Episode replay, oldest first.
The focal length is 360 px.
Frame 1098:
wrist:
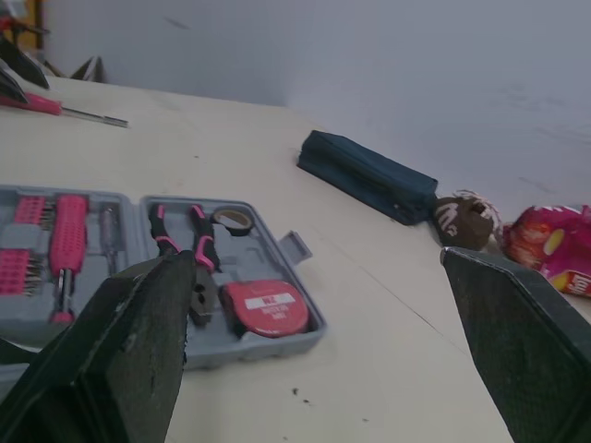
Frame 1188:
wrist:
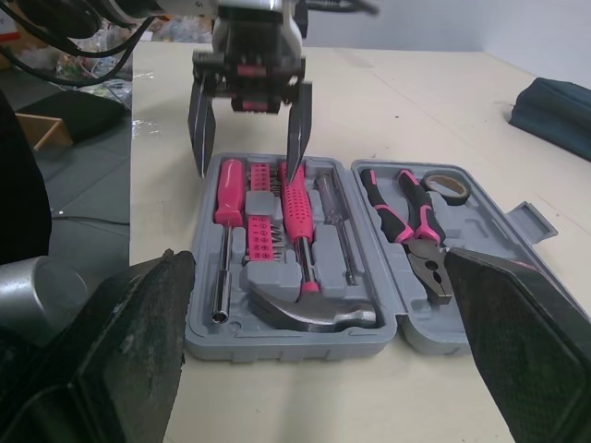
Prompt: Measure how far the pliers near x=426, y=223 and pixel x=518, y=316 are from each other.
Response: 22.2 centimeters

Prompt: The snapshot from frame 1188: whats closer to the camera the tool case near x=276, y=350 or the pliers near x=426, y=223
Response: the tool case

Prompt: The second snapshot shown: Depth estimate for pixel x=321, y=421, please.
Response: 18.0 centimeters

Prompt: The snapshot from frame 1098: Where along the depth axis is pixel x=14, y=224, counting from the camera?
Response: 27.0 centimeters

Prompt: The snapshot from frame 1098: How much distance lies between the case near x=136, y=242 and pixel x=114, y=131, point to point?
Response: 30.1 centimeters

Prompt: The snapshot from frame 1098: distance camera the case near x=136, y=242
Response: 29.0 centimeters

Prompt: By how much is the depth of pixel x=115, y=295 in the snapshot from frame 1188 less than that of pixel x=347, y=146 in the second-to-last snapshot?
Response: 59.0 centimeters

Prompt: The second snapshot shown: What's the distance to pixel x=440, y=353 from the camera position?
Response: 20.8 centimeters

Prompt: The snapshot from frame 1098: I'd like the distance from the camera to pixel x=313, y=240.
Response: 42.4 centimeters

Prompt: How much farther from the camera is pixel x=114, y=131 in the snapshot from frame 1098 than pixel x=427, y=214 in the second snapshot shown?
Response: 22.9 centimeters

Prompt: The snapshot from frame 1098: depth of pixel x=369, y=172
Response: 57.8 centimeters

